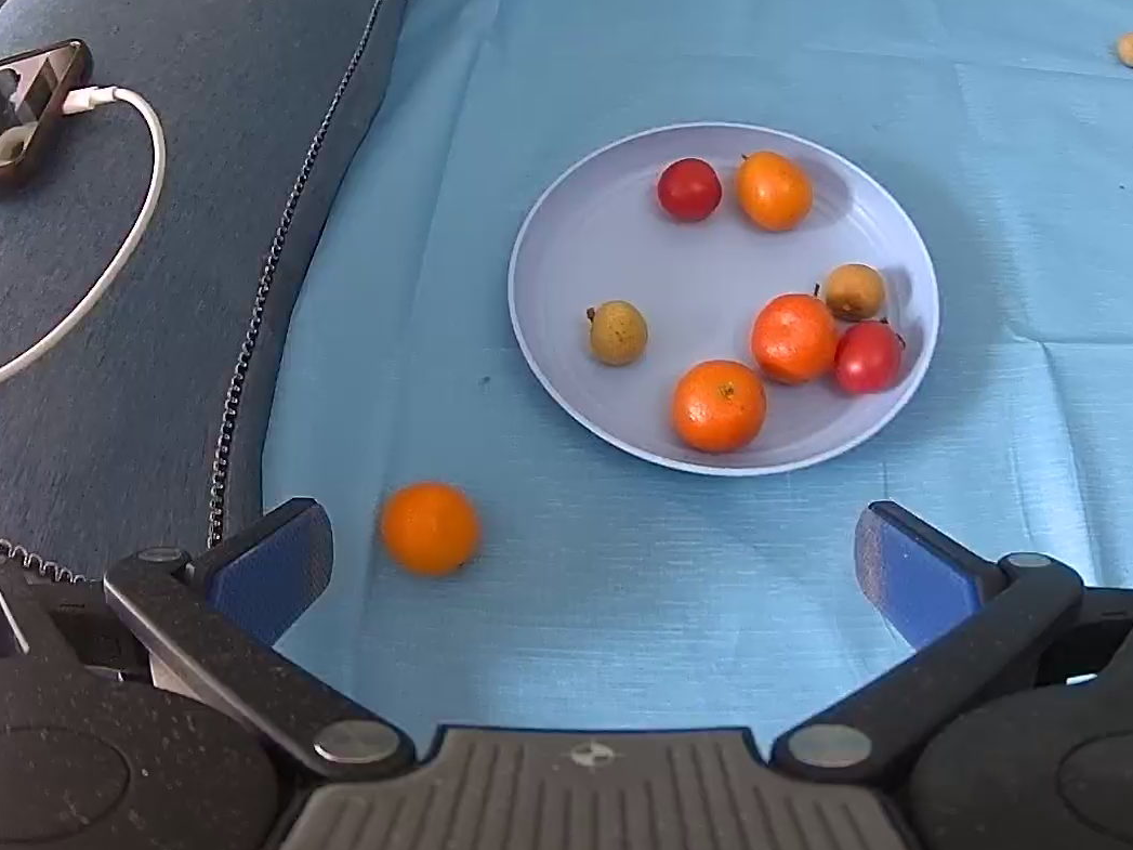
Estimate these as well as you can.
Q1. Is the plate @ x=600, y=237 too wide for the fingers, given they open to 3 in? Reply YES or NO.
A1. YES

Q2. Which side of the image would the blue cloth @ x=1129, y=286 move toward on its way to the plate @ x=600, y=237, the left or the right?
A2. left

